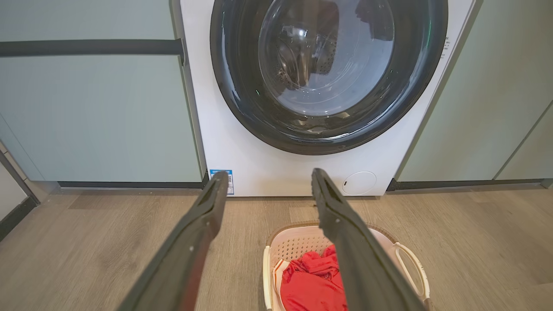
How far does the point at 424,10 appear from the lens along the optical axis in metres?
0.398

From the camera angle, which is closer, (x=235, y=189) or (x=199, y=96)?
(x=199, y=96)

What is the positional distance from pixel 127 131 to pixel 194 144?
0.575 ft

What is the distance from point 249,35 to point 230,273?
562 mm

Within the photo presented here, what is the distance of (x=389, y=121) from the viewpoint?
20.66 inches

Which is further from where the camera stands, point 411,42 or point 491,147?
point 491,147

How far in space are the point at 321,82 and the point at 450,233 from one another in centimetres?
65.4

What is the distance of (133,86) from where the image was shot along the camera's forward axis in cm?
48.9

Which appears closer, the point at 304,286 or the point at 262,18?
the point at 262,18

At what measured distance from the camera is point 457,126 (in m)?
0.620

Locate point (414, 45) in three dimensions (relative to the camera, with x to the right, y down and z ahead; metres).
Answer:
(0.293, -0.219, 0.438)

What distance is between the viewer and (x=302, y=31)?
0.450m

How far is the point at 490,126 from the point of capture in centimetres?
63.1

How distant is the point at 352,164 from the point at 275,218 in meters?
0.297

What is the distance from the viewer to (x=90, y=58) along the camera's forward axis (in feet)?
1.465

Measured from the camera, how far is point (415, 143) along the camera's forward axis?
2.107 feet

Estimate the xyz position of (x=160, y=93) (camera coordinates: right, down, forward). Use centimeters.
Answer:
(-27.4, -13.2, 50.2)

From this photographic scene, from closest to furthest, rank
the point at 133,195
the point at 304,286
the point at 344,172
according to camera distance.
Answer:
1. the point at 304,286
2. the point at 344,172
3. the point at 133,195

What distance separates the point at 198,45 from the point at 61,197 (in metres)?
0.769

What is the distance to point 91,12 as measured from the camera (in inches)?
15.59

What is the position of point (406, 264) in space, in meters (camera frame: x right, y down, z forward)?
(0.274, 0.244, 0.435)

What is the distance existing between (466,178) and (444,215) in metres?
0.168

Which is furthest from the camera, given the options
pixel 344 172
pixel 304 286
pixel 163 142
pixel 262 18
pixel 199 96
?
pixel 344 172
